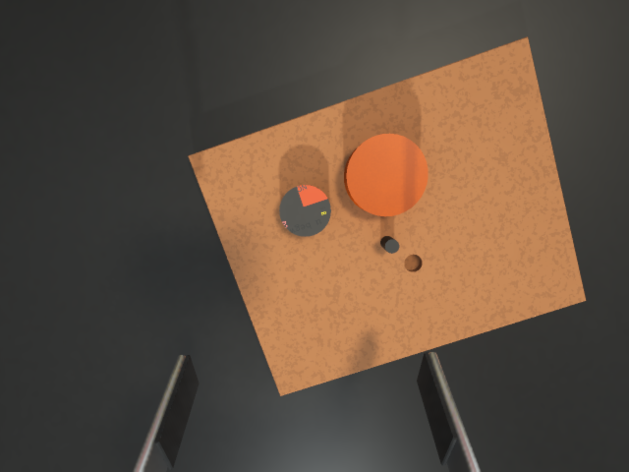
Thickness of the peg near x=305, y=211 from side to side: 1.0 in
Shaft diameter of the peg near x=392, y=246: 0.3 in
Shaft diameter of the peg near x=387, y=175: 1.5 in
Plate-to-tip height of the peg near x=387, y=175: 0.6 in
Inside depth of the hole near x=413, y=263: 0.2 in
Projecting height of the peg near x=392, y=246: 0.5 in
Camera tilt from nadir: 9 degrees
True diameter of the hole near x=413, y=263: 0.4 in
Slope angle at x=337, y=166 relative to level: 0 degrees
